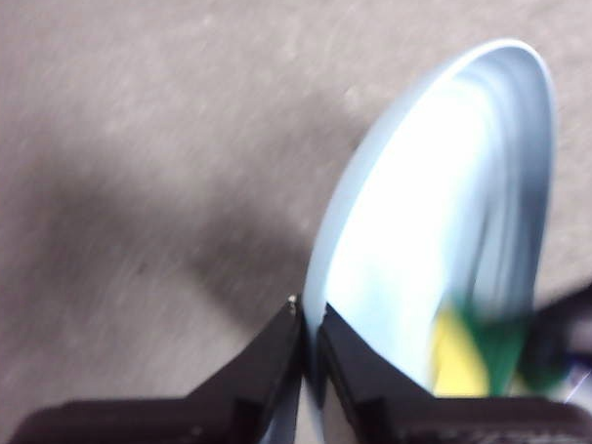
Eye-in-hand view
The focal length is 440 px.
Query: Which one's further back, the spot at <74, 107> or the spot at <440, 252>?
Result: the spot at <74, 107>
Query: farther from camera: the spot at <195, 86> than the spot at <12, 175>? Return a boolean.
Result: true
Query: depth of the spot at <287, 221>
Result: 320 millimeters
